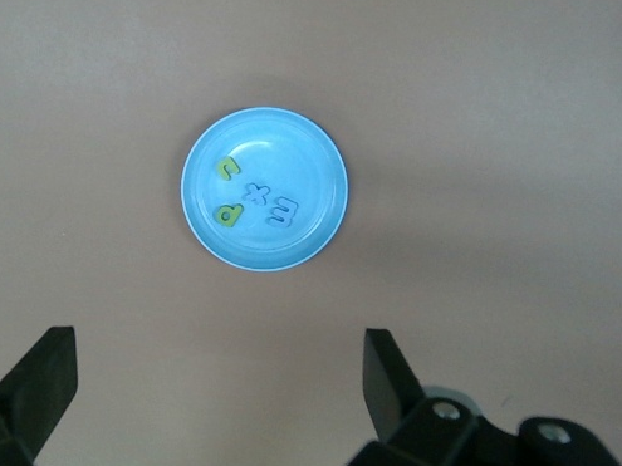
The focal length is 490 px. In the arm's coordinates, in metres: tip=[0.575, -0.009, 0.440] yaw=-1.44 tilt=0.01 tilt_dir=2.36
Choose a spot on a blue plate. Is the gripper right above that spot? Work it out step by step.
Blue plate: pixel (264, 176)
Spot straight below the gripper: (245, 189)
Offset right in the picture ≈ 0.024 m
Offset up in the picture ≈ 0.016 m
Picture right, in the arm's axes = (cos(yaw), sin(yaw)) = (cos(-1.44), sin(-1.44)) = (0.130, -0.991)
Picture up, in the arm's axes = (-sin(yaw), cos(yaw)) = (0.991, 0.130)
Move = offset right × picture right + offset up × picture up = 0.024 × (0.130, -0.991) + 0.016 × (0.991, 0.130) = (0.019, -0.022) m
Goal = tip + move = (0.575, -0.009) + (0.019, -0.022) = (0.594, -0.031) m
Distance to move = √(0.019² + (-0.022)²) = 0.029 m
Lined up (within 0.02 m)? 0.029 ≥ 0.02, so no
